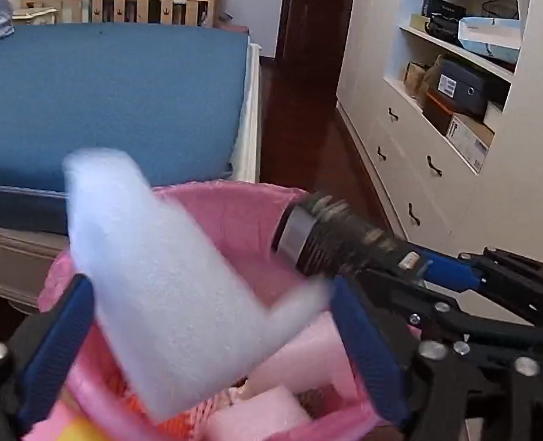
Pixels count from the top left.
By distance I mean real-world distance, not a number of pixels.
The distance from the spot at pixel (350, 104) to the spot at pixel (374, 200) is 0.838 m.
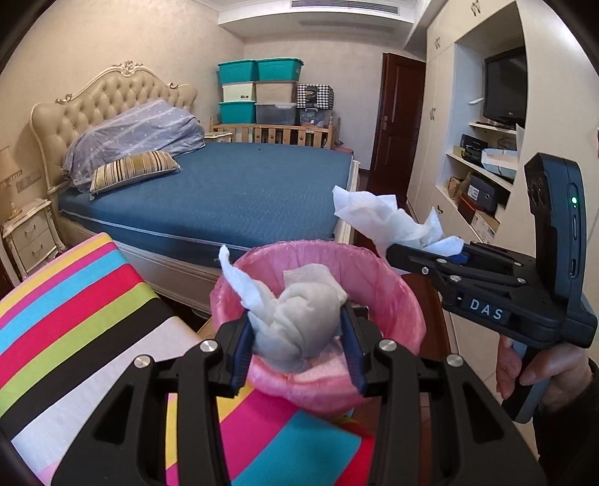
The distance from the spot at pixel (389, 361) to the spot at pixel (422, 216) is 2.084 m.
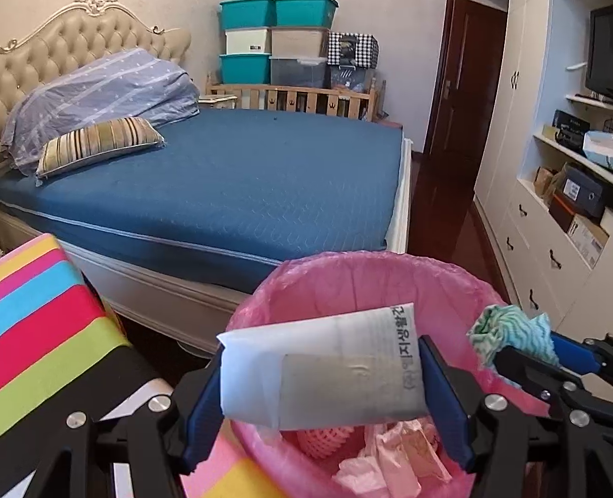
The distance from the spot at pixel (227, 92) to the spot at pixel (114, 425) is 3.420 m.
